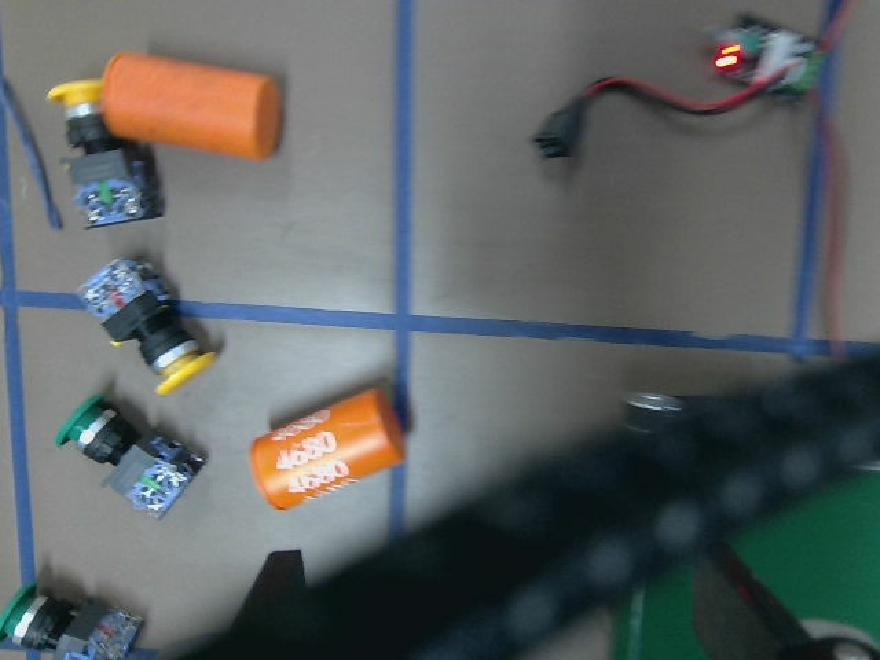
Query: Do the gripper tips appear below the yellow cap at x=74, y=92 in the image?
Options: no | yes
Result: yes
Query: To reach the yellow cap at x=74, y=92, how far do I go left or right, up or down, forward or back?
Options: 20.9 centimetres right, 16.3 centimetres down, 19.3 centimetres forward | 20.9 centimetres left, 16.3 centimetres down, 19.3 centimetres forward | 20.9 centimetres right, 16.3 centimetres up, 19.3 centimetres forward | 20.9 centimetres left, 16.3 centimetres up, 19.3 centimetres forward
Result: 20.9 centimetres left, 16.3 centimetres up, 19.3 centimetres forward
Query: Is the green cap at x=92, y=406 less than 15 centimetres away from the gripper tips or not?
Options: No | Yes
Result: No
